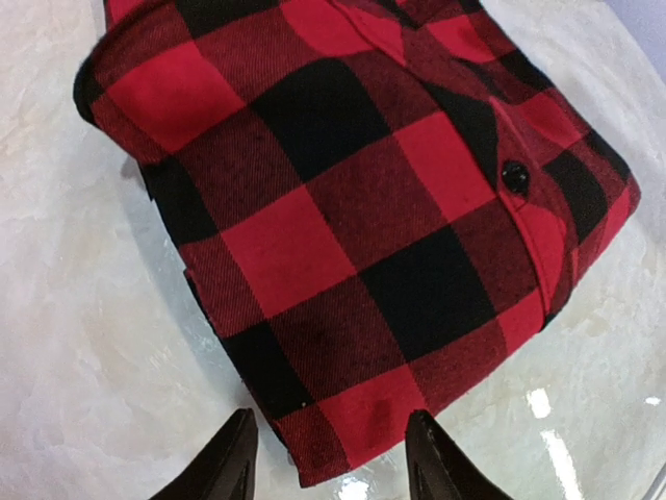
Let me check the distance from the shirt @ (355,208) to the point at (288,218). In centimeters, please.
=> 2.5 centimeters
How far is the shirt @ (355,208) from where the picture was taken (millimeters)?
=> 128 millimeters
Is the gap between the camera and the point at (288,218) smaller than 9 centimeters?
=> No
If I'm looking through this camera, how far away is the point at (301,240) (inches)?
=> 5.2 inches
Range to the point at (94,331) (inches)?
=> 5.4 inches
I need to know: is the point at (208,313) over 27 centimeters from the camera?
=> No
